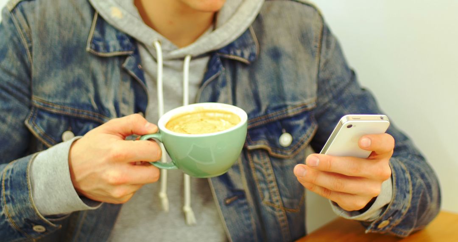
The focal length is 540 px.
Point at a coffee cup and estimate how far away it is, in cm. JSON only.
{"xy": [201, 138], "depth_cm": 64.6}
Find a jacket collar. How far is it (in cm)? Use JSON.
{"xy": [127, 45], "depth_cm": 88.5}
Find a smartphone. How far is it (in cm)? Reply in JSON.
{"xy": [353, 134], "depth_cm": 64.2}
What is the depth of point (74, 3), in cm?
89.1
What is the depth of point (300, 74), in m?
0.945
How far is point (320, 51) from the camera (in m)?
0.967
